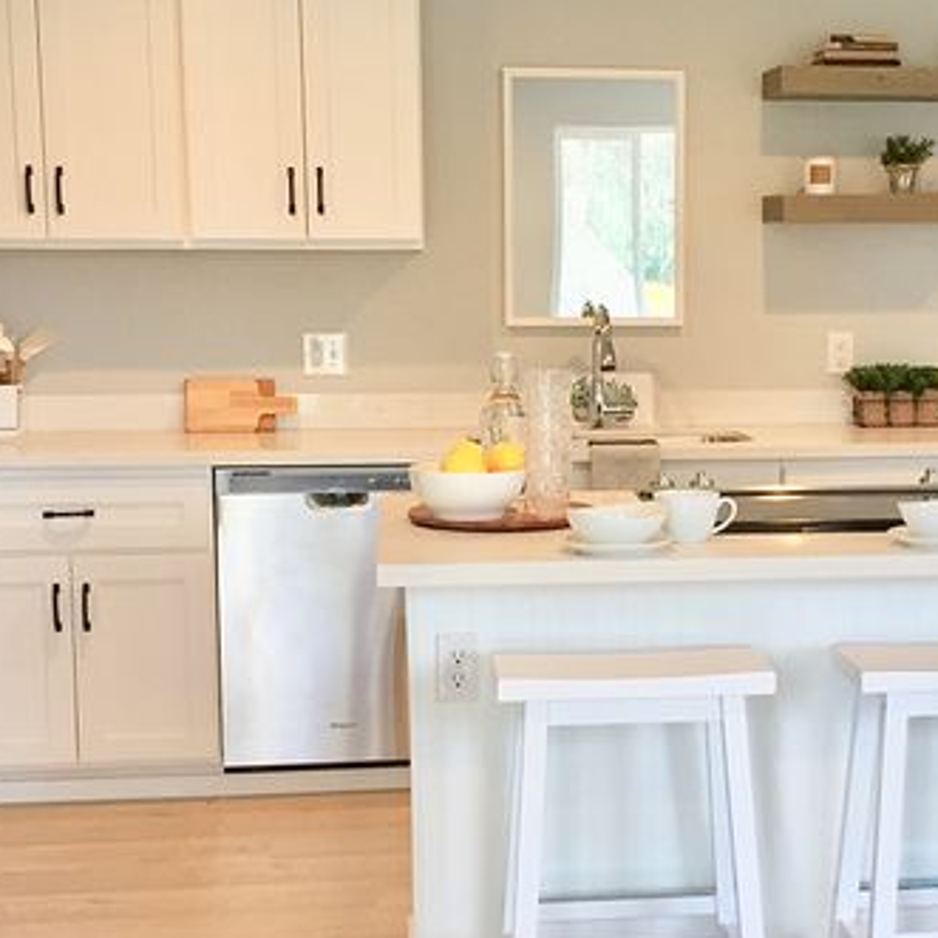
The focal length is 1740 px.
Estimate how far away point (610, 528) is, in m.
2.747
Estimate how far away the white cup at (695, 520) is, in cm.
281.8
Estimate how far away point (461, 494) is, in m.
2.984
